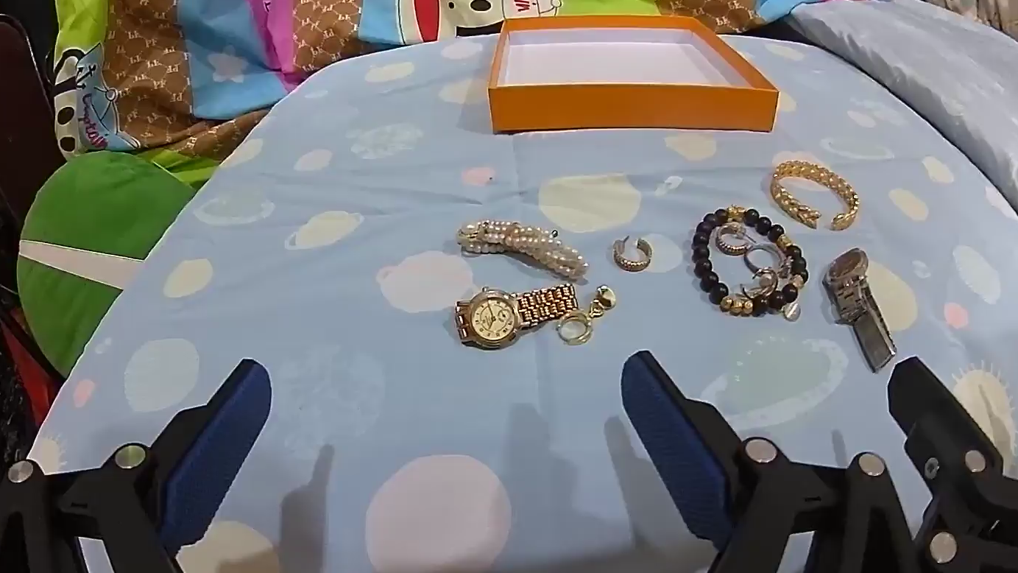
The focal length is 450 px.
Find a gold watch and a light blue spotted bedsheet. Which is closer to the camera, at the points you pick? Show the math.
Gold watch: pixel (493, 317), depth ≈ 17.3 cm
Light blue spotted bedsheet: pixel (440, 523), depth ≈ 11.9 cm
Depths: 11.9 < 17.3
Closer to the camera: light blue spotted bedsheet
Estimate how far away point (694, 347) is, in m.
0.150
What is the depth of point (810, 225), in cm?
17.9
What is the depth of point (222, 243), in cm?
26.0
